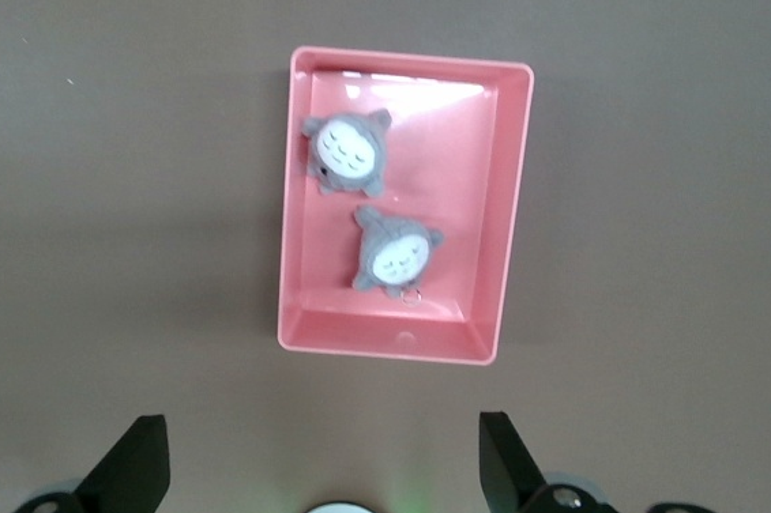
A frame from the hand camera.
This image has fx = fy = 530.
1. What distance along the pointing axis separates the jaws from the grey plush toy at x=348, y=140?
Approx. 41.2 cm.
